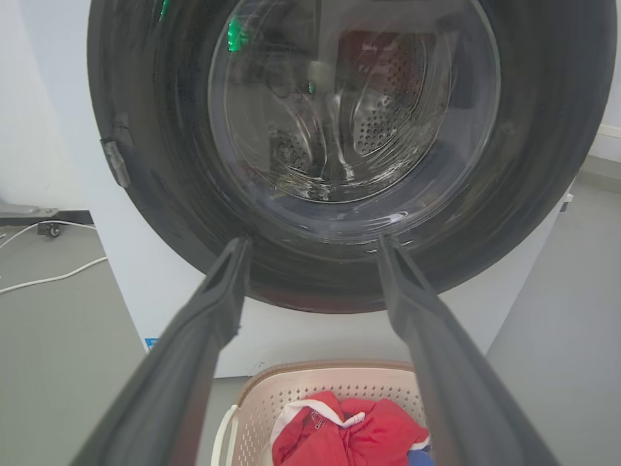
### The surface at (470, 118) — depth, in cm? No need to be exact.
35

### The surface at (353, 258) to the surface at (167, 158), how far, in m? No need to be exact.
0.24

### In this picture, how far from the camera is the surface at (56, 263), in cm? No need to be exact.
89

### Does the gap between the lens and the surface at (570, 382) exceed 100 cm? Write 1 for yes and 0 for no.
0

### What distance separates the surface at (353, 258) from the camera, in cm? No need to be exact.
40

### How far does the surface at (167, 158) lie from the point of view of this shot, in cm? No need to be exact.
33

